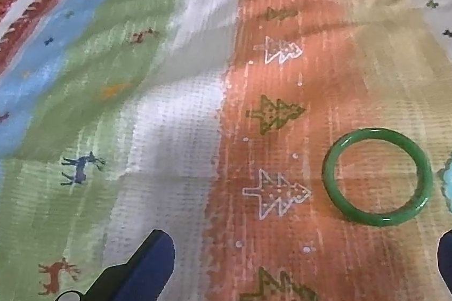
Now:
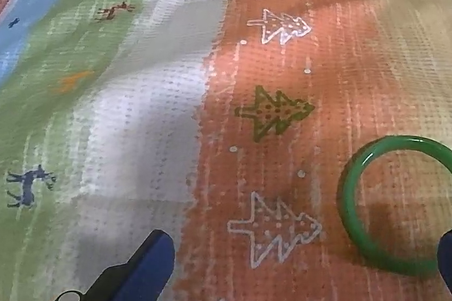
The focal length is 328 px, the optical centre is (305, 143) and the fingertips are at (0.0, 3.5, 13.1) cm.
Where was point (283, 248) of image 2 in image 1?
[282, 206]
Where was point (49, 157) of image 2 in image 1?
[99, 146]
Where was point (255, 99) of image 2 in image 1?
[261, 105]
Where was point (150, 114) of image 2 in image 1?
[181, 115]
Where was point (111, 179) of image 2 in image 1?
[151, 161]
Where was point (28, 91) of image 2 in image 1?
[73, 97]
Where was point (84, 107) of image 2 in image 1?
[129, 109]
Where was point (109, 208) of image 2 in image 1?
[151, 182]
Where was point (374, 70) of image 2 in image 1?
[350, 81]
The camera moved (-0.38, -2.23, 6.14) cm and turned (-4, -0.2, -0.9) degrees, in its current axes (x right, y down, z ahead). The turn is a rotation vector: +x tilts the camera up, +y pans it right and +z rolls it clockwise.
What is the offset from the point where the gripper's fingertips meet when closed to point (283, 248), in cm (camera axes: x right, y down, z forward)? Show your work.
Match in image 1: (282, 206)
Lens distortion: small
With the camera's turn undone = (282, 206) rotated by (4, 0.2, 0.9) degrees = (283, 182)
Disparity in y = 182 - 248 = -66 px
Pixels from centre = 182 - 143 = 39 px
Depth = (focal length * move down - pixels from centre * move ahead) / disparity = (328 * (-2.23) - 39 * 6.14) / (-66) = (-731.44 - 239.46) / (-66) = -970.9 / (-66) = 14.7 cm
Right of the camera ≈ -1.0 cm
Down from the camera ≈ 4.9 cm
From the fingertips = (right, down, depth) - fingertips = (-1.0, 4.9, 14.7) - (0.0, 3.5, 13.1) = (-1.0, 1.4, 1.6) cm
If I closed now, would that point be between the fingertips? maybe
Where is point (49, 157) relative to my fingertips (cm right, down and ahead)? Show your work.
Match in image 1: (99, 146)
Lens distortion: too large to triangulate
Depth by eye ≈ 14.6 cm
Right of the camera ≈ -14.7 cm
Down from the camera ≈ 0.8 cm
From the fingertips = (right, down, depth) - fingertips = (-14.7, 0.8, 14.6) - (0.0, 3.5, 13.1) = (-14.7, -2.7, 1.5) cm
If I closed now, would that point be between the fingertips? no
